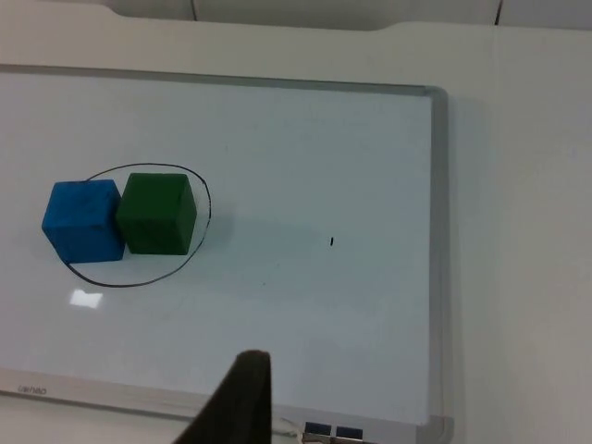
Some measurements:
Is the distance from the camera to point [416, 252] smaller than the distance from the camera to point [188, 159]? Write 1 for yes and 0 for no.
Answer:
1
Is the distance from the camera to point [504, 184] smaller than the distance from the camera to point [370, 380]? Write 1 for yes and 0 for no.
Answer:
0
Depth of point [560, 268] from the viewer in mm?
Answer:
460 mm
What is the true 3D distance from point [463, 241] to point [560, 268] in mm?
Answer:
77 mm
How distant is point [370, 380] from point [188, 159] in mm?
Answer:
290 mm
